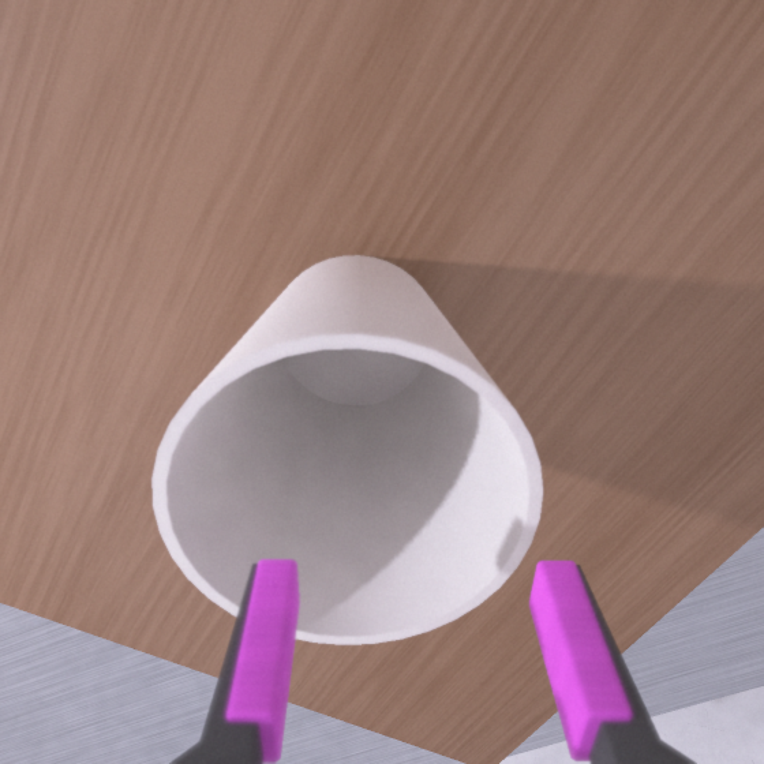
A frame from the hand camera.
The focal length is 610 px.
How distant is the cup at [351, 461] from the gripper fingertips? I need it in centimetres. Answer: 9.0
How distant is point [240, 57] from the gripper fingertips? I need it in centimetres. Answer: 15.6
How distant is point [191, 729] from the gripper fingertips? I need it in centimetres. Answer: 27.8
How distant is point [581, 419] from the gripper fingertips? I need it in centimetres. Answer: 14.6
